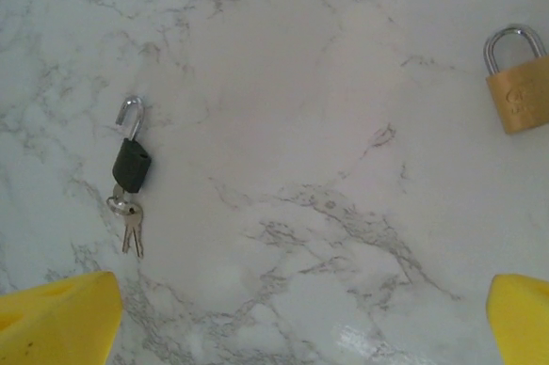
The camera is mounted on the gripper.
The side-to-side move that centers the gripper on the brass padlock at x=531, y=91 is 3.4 inches to the right.
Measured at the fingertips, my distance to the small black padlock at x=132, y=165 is 8.1 inches.
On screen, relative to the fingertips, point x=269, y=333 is lower.
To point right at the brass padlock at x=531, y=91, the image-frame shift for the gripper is up.
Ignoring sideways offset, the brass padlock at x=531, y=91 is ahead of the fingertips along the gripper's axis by 2.6 inches.
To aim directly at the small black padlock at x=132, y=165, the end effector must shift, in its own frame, down.
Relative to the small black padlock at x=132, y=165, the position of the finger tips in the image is lower.
